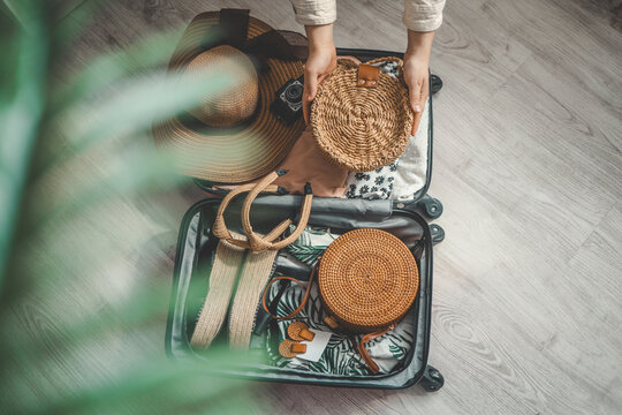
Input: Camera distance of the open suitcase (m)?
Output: 1.17m
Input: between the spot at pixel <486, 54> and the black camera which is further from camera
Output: the spot at pixel <486, 54>
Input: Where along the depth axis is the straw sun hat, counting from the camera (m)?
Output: 1.10m
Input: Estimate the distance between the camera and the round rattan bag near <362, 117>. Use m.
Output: 1.05m
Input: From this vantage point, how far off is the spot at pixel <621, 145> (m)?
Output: 1.30m
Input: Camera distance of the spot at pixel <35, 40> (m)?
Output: 1.40m
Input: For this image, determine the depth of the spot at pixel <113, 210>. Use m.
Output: 1.34m
